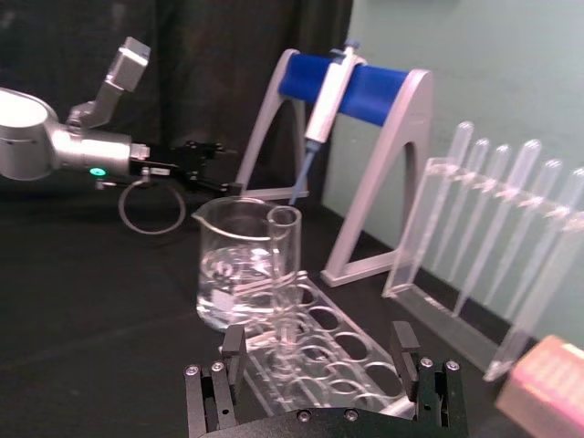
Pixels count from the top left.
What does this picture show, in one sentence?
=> It shows a robot's view of a lab-style setup with a beaker, test tubes in clear racks, a pipette on a stand and another robot arm.
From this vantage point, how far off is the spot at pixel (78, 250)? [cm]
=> 45.6
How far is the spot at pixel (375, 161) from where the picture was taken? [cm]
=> 42.8
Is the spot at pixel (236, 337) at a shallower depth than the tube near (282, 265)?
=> yes
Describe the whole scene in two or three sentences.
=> A glass beaker holding clear liquid stands on a black surface beside a clear rack with round holes, with a clear tube upright at the rack. Behind them a pipette hangs on a white and blue stand, and a clear rack of test tubes stands to the right, near a pinkish box. Another robot arm with a green light reaches in from the left in front of a dark curtain, and gripper fingers show at the bottom.
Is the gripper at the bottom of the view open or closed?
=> It is open.
